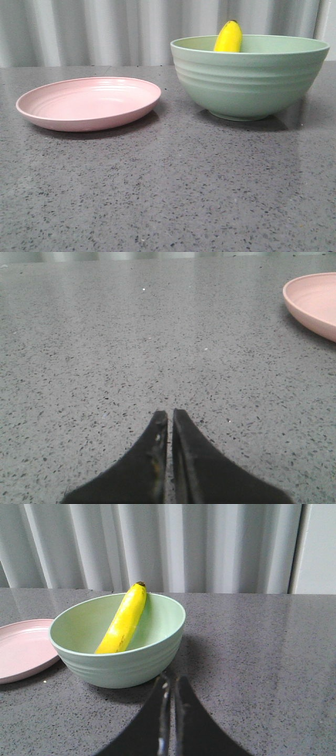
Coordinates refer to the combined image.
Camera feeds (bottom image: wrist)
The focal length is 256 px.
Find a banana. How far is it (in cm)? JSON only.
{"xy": [123, 620], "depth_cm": 42.2}
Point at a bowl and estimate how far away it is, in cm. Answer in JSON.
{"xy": [120, 656], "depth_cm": 29.4}
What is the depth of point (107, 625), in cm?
46.4
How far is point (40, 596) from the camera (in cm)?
76.2
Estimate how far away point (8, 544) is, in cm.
79.2
